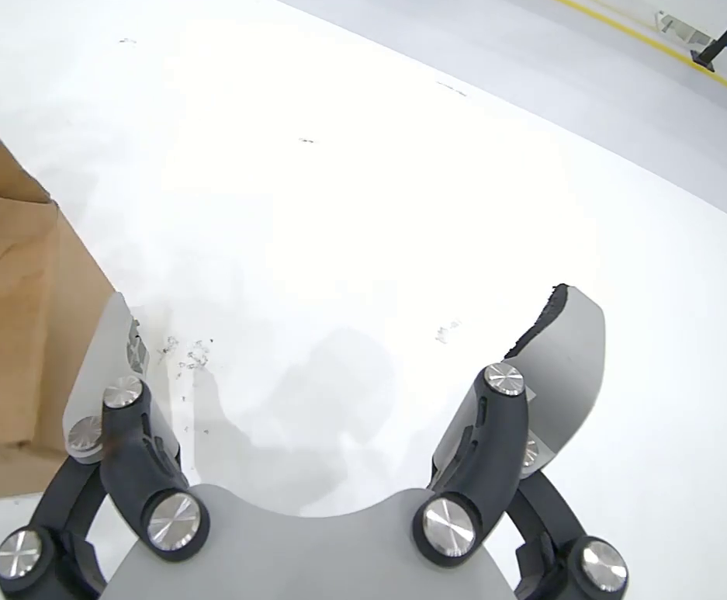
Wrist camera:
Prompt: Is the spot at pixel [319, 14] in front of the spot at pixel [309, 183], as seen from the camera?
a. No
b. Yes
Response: a

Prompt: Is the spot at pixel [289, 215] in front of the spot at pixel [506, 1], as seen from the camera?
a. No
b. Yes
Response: b

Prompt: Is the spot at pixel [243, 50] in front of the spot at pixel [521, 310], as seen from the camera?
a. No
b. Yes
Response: a

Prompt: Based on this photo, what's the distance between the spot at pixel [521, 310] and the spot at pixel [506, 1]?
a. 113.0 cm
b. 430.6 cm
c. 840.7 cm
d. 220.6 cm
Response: d

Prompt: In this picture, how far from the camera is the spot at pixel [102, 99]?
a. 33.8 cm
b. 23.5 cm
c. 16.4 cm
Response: b

